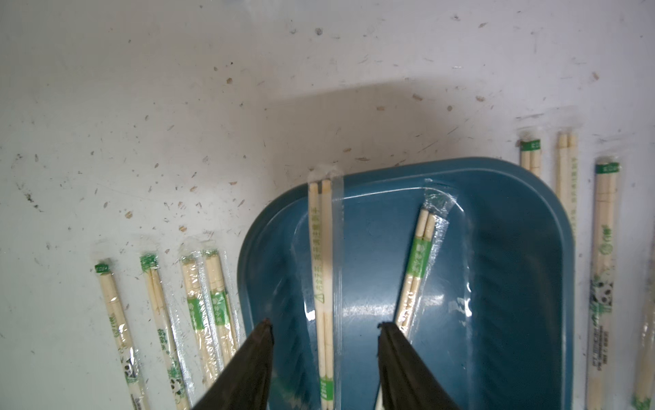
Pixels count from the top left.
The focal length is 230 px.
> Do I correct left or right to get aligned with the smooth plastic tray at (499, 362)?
right
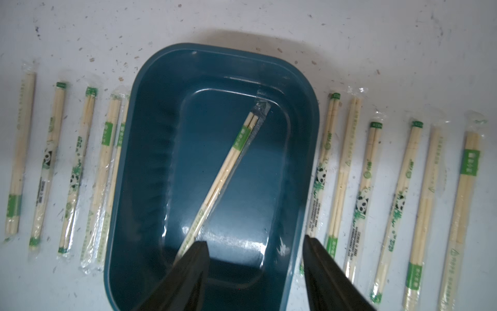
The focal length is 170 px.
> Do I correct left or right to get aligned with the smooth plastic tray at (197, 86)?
left
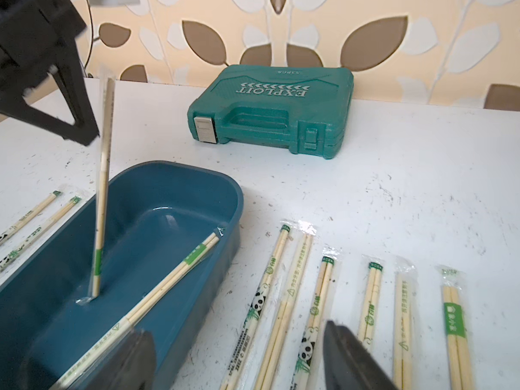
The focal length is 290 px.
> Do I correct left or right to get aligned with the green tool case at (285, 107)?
right
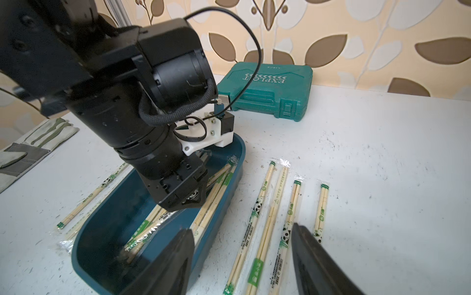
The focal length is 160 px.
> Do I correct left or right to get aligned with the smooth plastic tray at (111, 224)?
left
